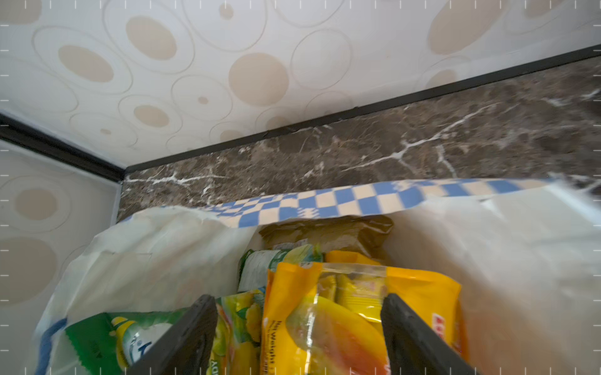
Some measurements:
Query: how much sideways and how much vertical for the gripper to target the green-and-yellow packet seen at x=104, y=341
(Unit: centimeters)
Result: Left 11.6 cm / down 4.7 cm
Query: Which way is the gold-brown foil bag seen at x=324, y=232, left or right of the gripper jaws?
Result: Right
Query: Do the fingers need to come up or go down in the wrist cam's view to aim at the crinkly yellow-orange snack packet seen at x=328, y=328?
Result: Down
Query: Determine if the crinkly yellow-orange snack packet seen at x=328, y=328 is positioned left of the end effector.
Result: No
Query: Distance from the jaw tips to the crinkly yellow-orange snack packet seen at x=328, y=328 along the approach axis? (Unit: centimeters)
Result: 2.8 cm
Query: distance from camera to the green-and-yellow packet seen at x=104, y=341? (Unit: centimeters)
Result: 12.6 cm
